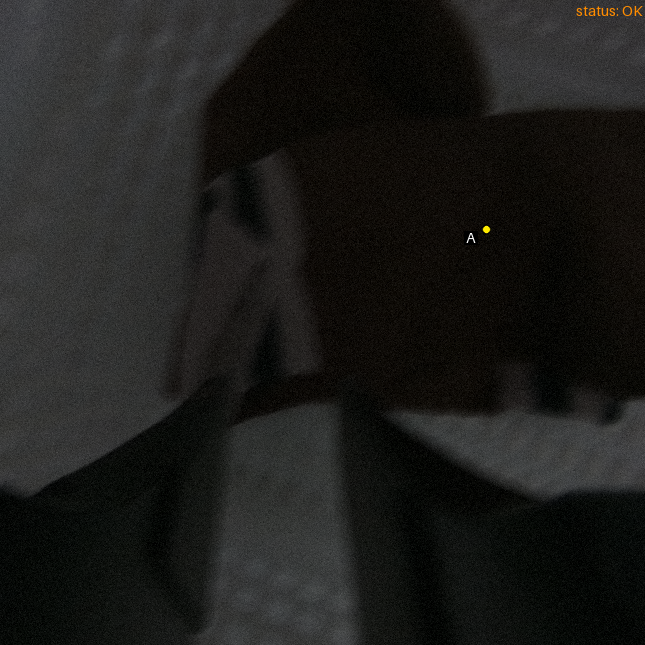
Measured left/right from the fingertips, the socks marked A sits 66 mm right.
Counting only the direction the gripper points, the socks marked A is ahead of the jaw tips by 51 mm.
